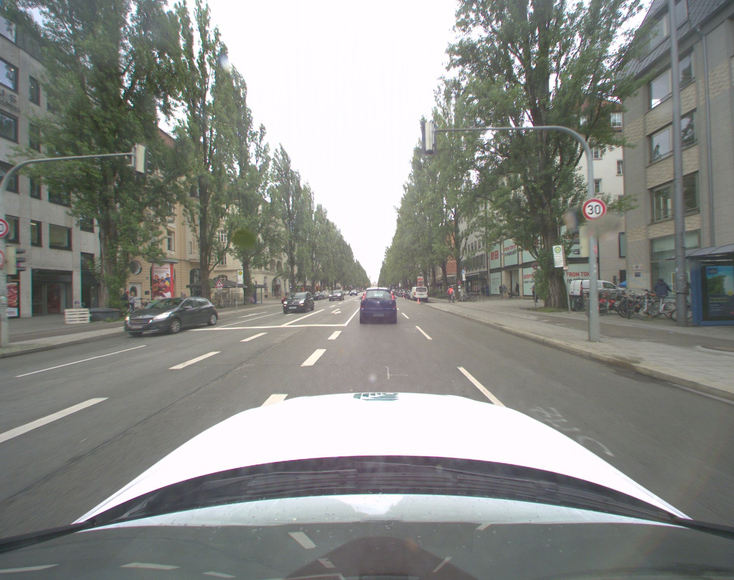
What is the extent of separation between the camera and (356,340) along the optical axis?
27.3ft

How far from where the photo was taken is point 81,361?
6641 millimetres

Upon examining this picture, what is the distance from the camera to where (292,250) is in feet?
178

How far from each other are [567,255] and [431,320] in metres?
22.0

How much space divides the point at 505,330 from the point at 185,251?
37474mm

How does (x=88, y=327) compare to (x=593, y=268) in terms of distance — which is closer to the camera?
(x=88, y=327)

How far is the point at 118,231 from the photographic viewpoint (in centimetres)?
1639

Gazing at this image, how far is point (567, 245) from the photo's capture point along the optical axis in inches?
1065

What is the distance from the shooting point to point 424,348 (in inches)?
273

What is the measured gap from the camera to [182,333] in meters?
11.1

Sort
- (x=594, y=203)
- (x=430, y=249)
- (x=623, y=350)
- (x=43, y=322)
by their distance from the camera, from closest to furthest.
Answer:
1. (x=623, y=350)
2. (x=594, y=203)
3. (x=43, y=322)
4. (x=430, y=249)

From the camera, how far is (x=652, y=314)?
1101cm

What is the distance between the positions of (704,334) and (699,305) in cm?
214

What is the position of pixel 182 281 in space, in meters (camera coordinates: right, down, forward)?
(-23.09, -0.89, 33.50)

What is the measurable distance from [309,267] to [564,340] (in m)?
62.8

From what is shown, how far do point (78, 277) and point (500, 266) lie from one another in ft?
145

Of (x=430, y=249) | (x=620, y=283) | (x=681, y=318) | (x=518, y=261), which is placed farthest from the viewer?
(x=430, y=249)

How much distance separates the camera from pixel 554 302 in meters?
15.6

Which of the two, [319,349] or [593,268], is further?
[593,268]

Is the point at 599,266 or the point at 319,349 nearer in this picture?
the point at 319,349

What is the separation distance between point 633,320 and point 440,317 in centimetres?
779

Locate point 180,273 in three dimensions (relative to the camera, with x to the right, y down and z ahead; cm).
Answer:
(-2315, -177, 3317)

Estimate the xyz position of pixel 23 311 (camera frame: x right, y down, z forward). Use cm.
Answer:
(-2325, 154, 1830)
